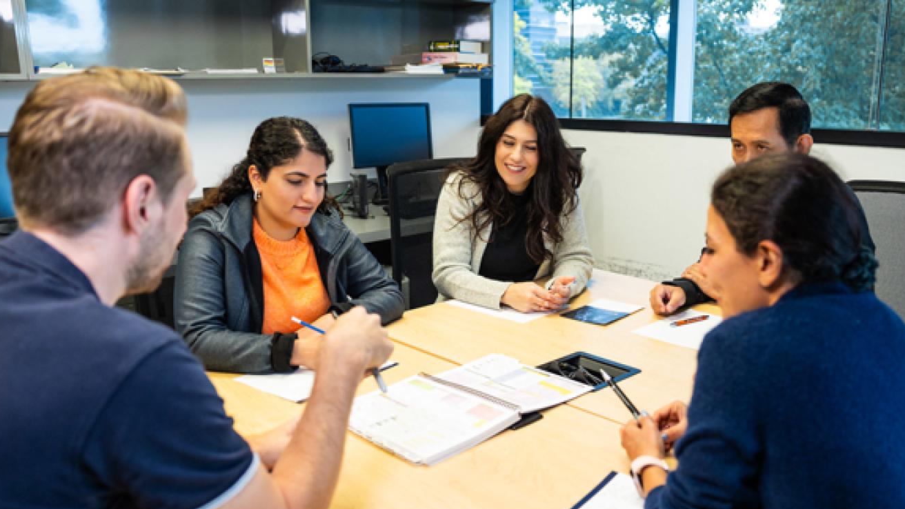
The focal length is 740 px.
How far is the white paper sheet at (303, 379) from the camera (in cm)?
163.3
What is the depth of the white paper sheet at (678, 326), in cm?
197.8
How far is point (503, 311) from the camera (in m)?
2.148
